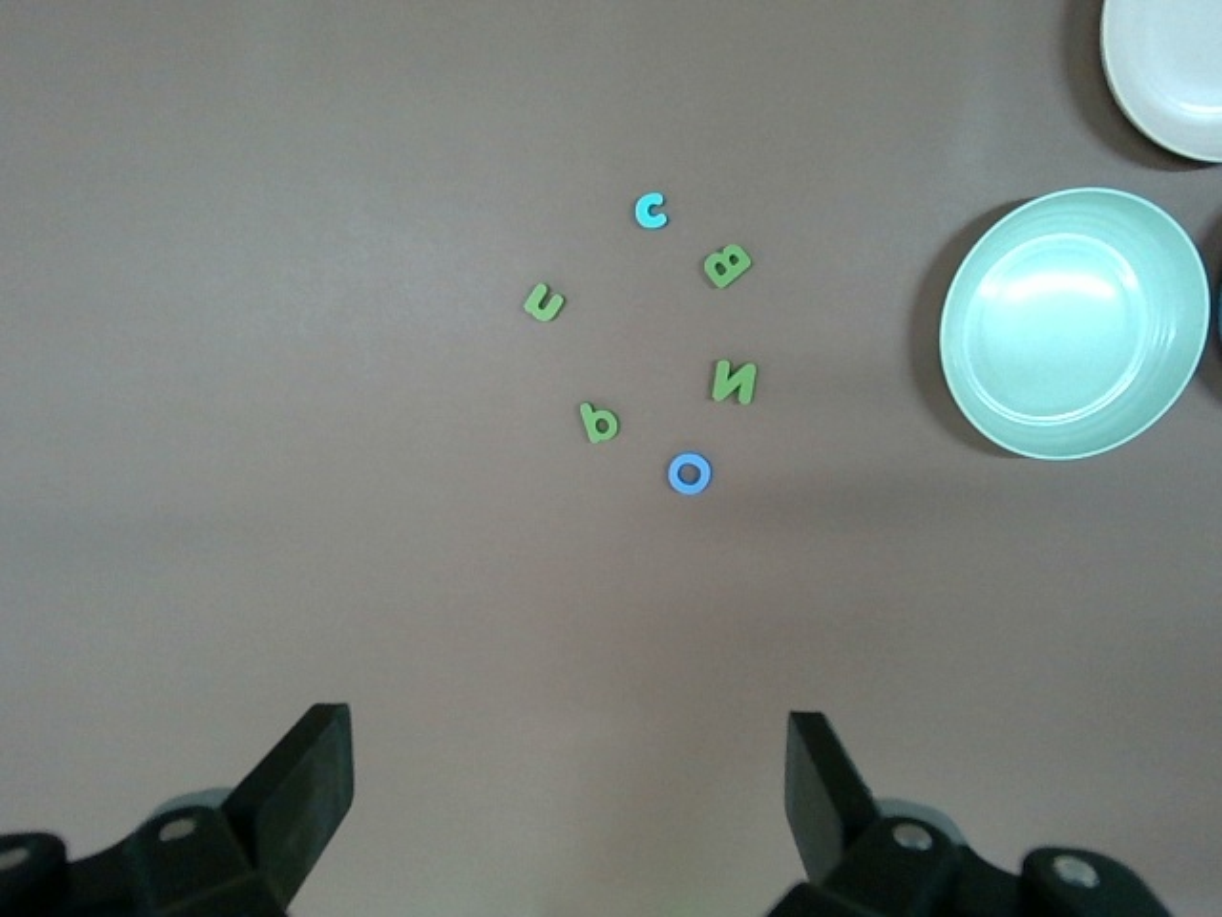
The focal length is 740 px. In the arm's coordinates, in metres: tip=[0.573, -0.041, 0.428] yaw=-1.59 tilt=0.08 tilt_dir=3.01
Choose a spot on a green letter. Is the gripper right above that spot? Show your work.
Green letter: pixel (739, 381)
Spot straight below the gripper: (608, 455)
Gap right in the image ≈ 0.103 m
Gap up in the image ≈ 0.057 m
Image right, in the arm's axes = (cos(yaw), sin(yaw)) = (cos(-1.59), sin(-1.59)) = (-0.019, -1.000)
Image up, in the arm's axes = (-sin(yaw), cos(yaw)) = (1.000, -0.019)
Move = gap right * image right + gap up * image up = 0.103 * (-0.019, -1.000) + 0.057 * (1.000, -0.019) = (0.055, -0.104) m
Target = tip + move = (0.573, -0.041) + (0.055, -0.104) = (0.628, -0.145) m
Distance to move = sqrt(0.055^2 + (-0.104)^2) = 0.118 m
Lined up (within 0.02 m)? 0.118 >= 0.02, so no
